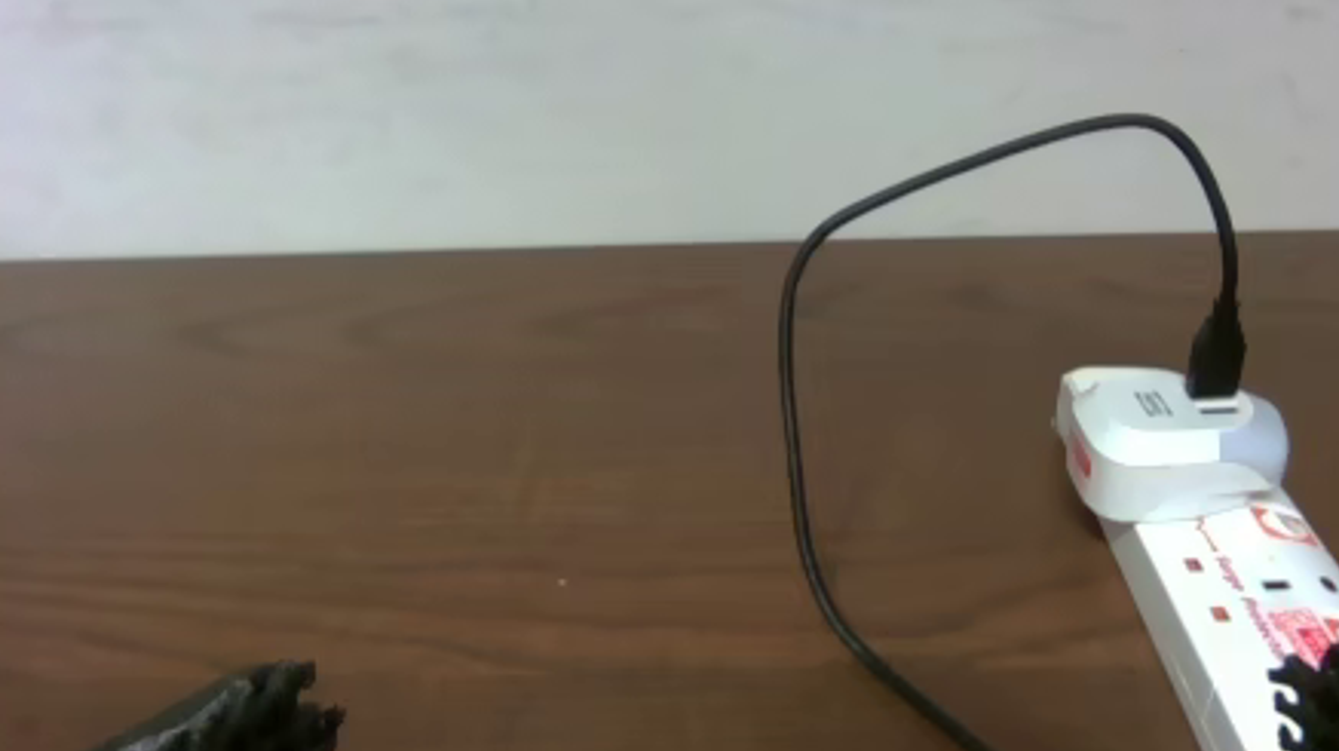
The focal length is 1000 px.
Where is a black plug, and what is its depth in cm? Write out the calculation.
Position in the image: (1214, 363)
Opposite edges: (1208, 399), (1228, 300)
Apparent span = sqrt((1228 - 1208)^2 + (399 - 300)^2) = 101 px
Physical span: about 3.6 cm
Distance from the camera = focal length * physical span / apparent span = 1000 * 3.6 / 101 = 35.6 cm
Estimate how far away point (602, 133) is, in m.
0.584
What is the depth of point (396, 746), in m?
0.297
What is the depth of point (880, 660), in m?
0.317
